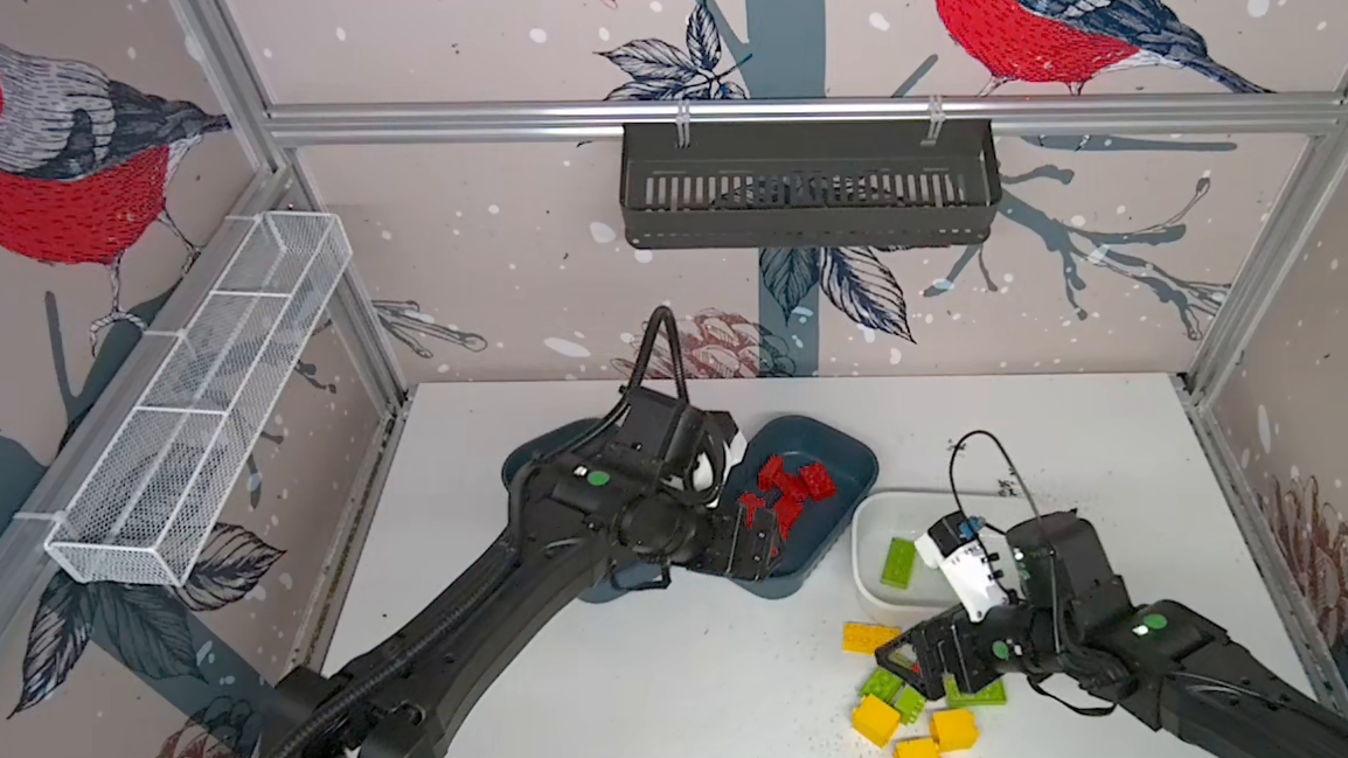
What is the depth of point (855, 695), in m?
0.938
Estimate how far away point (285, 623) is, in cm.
102.7
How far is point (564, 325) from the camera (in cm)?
122.3
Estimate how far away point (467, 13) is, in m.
0.911
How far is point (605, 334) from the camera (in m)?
1.236
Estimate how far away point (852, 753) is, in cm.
88.8
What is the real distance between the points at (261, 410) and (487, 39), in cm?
46.2
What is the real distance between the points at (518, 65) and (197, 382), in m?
0.466
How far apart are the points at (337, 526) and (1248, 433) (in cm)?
126.6
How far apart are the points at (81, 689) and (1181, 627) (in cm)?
86.7
